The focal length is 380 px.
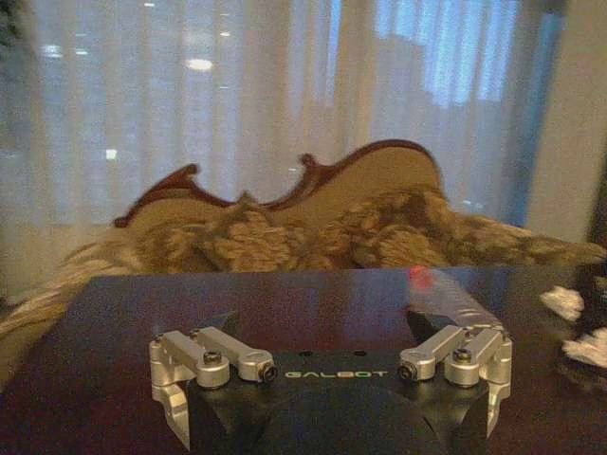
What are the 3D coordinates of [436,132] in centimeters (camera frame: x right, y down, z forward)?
(97.6, -74.4, 276.4)

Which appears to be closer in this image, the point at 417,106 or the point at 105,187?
the point at 105,187

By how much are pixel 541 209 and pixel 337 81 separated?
1.572 m

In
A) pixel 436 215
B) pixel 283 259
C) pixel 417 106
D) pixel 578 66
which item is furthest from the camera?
pixel 417 106

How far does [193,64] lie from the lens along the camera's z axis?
7.247 ft

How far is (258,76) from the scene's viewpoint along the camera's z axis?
232.8 centimetres

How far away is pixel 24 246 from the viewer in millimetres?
2173

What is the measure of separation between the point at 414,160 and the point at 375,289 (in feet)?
5.174

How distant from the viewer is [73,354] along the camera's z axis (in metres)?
0.358

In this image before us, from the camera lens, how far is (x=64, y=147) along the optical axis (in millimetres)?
2120

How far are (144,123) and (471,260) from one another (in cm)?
194.1

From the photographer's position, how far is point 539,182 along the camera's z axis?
7.958ft

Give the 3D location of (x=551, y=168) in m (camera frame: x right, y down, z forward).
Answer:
(1.552, -0.405, 2.336)

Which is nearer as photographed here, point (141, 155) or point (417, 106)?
point (141, 155)

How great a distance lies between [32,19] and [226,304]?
229.5 centimetres

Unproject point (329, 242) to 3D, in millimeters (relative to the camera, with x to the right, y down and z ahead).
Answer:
(111, 44, 1697)

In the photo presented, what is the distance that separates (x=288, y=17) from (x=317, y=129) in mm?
696

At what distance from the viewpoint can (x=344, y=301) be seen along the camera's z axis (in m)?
0.530

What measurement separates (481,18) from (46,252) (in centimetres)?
328.2

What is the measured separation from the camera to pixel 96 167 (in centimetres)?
219.1

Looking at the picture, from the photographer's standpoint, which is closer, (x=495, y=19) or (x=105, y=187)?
(x=105, y=187)

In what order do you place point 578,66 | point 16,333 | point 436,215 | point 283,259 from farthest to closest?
point 578,66 → point 436,215 → point 283,259 → point 16,333

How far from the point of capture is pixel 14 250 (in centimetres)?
216.1
